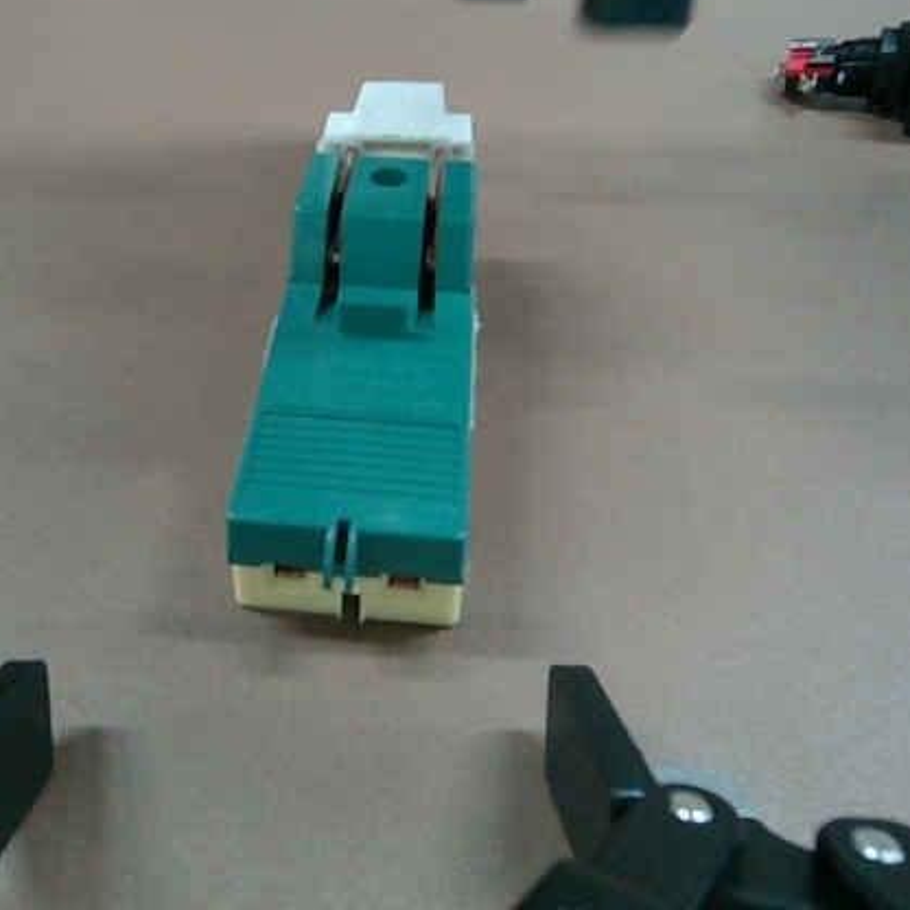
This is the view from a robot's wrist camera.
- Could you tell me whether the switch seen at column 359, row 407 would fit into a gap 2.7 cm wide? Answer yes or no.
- no
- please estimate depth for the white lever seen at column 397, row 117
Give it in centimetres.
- 21.5 cm
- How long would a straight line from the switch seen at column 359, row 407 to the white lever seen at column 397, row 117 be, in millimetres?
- 89 mm
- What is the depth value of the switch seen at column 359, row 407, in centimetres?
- 16.6 cm
